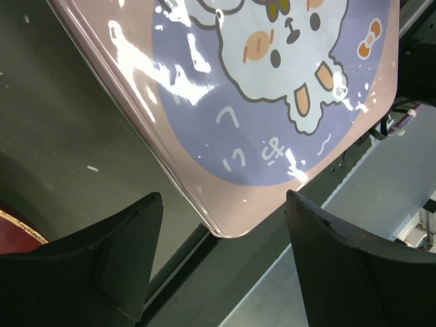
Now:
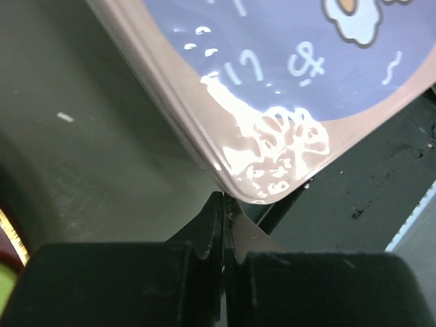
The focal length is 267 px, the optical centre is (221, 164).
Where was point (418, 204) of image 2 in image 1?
[326, 199]
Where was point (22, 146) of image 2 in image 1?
[56, 193]
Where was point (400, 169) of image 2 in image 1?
[319, 179]
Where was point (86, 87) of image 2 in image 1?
[110, 145]
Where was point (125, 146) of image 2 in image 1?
[136, 184]
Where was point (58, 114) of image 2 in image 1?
[87, 167]
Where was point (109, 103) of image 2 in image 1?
[127, 155]
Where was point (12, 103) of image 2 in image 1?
[50, 162]
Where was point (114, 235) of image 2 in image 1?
hidden
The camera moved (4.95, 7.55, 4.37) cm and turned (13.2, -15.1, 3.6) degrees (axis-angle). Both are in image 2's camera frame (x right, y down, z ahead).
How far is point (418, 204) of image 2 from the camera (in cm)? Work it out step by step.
In image 1: (326, 199)
Lens distortion: small
Without the rotation = (326, 199) rotated by (-13.2, 15.1, -3.6) degrees = (435, 266)
Parallax in y = 266 - 204 = 62 px
Pixels from centre = 266 - 164 = 102 px
Depth = (focal length · move down - pixels from centre · move ahead) / parallax = (267 · 7.55 - 102 · 4.37) / 62 = (2015.85 - 445.74) / 62 = 1570.11 / 62 = 25.3 cm
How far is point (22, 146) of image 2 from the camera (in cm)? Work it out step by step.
In image 1: (56, 193)
Lens distortion: small
Without the rotation = (56, 193) rotated by (-13.2, 15.1, -3.6) degrees = (139, 259)
Parallax in x = 139 - 22 = 117 px
Pixels from centre = 139 - 221 = -82 px
Depth = (focal length · move right - pixels from centre · move ahead) / parallax = (267 · 4.95 - (-82) · 4.37) / 117 = (1321.65 - (-358.34)) / 117 = 1679.99 / 117 = 14.4 cm
